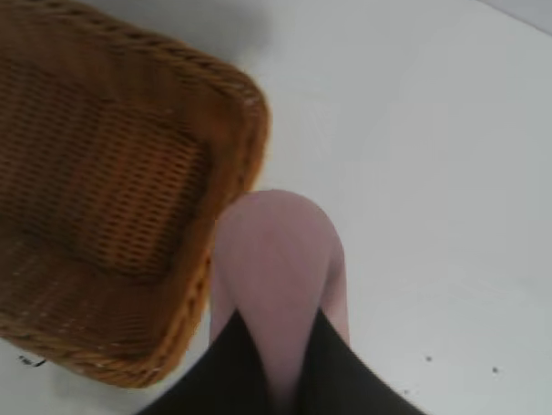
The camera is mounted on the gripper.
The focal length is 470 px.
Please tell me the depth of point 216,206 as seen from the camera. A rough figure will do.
About 28 cm.

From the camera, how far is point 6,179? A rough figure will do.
Maybe 32 cm.

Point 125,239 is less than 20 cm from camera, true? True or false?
False

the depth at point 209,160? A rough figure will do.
The depth is 33 cm.

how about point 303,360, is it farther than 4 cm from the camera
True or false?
True

